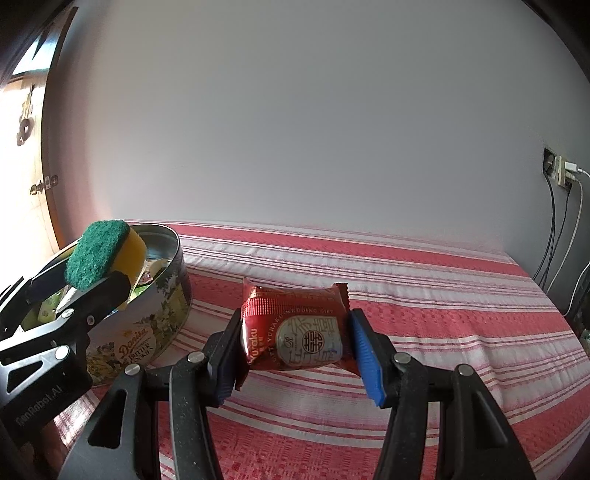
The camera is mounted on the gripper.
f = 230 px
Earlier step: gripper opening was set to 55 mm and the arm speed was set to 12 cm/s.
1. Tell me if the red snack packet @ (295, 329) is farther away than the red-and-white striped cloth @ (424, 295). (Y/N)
N
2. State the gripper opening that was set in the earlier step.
The gripper opening was set to 55 mm.
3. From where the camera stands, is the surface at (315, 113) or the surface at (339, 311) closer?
surface at (339, 311)
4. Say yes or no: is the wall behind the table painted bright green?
No, it's grey.
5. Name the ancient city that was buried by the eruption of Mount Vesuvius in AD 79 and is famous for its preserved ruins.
The city was Pompeii.
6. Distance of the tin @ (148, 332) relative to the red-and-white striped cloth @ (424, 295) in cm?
29.5
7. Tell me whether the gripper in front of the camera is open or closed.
The gripper is partly open, with its jaws on either side of a red packet.
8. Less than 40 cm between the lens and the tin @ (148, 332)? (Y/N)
Y
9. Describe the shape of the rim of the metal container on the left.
The rim of the container is round.
